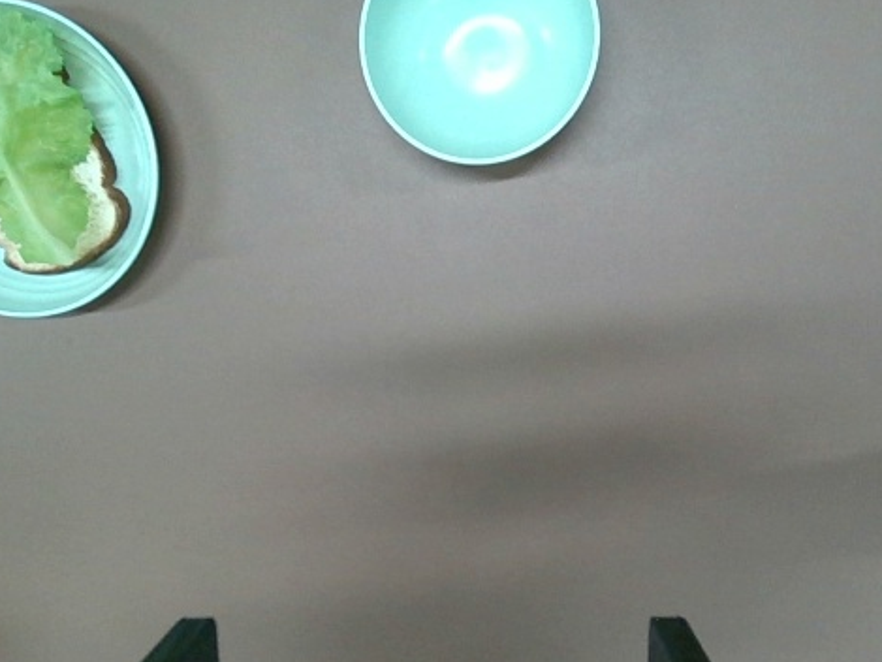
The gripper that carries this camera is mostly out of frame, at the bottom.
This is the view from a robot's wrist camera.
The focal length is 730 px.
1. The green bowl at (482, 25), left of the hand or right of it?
right
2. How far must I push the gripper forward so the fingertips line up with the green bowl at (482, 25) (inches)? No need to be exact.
12
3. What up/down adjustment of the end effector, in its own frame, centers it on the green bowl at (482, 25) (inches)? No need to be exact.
9 up
